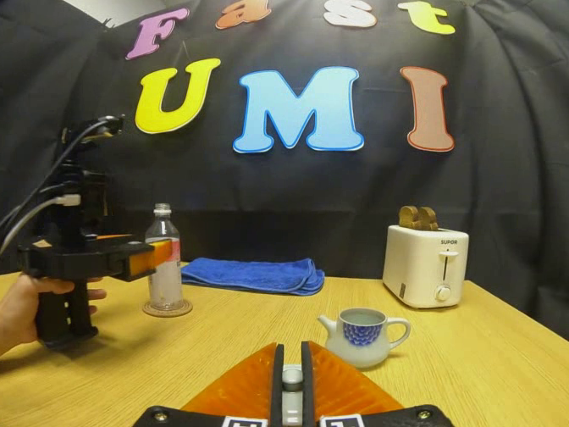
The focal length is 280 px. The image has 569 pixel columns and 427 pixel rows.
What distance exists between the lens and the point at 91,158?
76.8 cm

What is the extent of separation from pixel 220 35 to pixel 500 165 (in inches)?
40.96

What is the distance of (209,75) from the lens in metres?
0.734

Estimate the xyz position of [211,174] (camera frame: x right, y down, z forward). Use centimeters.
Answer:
(-20.5, -12.4, 72.8)

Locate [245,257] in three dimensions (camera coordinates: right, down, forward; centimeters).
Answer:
(-10.7, 13.8, 72.6)

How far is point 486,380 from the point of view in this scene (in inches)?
6.94

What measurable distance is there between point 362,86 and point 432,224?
0.479m

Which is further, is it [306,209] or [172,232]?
[306,209]

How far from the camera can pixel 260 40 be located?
28.81 inches

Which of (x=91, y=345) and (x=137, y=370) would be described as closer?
(x=137, y=370)

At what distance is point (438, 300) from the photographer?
409 mm

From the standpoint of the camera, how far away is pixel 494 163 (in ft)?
1.918

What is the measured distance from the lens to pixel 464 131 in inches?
24.57

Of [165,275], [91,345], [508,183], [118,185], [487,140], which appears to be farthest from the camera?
[118,185]

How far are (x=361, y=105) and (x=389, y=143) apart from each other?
0.477ft

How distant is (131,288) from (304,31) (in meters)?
0.997

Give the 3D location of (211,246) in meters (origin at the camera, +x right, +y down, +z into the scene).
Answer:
(-0.209, 0.107, 0.741)

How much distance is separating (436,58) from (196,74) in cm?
78.9

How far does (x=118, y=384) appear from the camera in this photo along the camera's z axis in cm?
18.5

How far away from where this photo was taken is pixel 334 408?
0.243 feet

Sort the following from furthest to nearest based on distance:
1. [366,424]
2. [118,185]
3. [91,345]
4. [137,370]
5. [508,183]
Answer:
1. [118,185]
2. [508,183]
3. [91,345]
4. [137,370]
5. [366,424]

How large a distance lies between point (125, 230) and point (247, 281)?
1.586 ft

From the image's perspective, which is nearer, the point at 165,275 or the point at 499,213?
the point at 165,275
